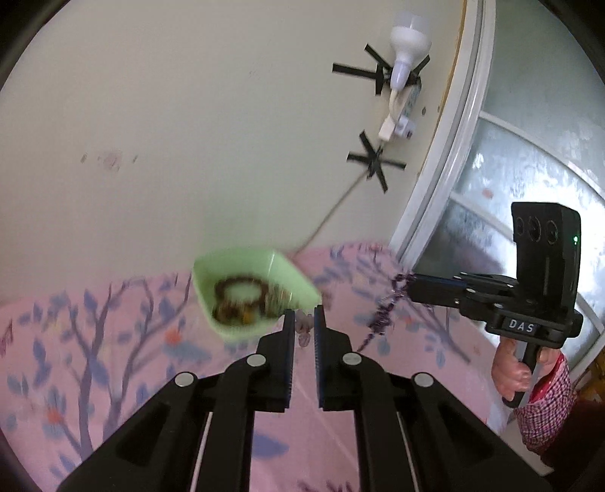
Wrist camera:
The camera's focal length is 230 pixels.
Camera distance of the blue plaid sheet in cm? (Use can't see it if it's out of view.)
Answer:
can't see it
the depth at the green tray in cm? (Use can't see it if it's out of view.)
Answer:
43.2
